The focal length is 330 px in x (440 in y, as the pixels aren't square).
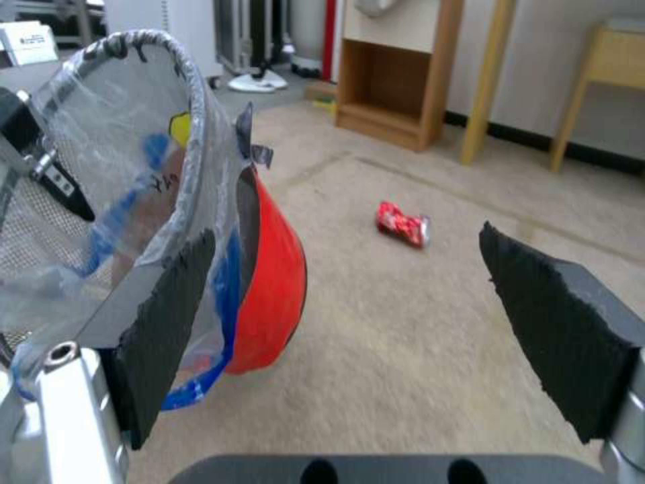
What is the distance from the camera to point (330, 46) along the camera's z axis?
6.820 feet

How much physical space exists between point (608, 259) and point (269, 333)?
87.7 centimetres

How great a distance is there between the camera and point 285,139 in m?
1.265

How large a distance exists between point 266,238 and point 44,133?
0.216 meters

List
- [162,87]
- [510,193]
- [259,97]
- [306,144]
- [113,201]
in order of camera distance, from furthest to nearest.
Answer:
[259,97] → [306,144] → [510,193] → [113,201] → [162,87]

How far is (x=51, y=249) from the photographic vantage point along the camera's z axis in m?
0.324

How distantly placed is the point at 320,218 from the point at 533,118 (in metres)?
1.188

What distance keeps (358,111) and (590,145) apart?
97.0cm

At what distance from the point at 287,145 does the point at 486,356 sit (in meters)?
0.888

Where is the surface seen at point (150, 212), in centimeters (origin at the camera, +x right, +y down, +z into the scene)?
(-20.8, -2.6, 39.4)

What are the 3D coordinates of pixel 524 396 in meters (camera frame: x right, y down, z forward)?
(0.302, 0.174, 0.486)

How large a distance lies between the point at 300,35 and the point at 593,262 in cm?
196.0

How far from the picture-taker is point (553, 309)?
0.277 ft

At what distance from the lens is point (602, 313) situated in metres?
0.073

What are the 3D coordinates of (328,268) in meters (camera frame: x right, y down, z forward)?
(0.012, 0.041, 0.682)

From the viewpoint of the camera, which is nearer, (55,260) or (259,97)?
(55,260)

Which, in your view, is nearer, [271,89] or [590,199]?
[590,199]

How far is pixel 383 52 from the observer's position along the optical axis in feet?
4.818

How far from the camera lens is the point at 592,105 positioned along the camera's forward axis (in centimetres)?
131.6

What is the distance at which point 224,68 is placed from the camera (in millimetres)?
2098

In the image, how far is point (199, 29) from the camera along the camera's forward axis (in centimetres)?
163.4

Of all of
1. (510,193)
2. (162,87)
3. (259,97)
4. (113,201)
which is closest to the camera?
(162,87)

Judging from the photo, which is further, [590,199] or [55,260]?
[590,199]
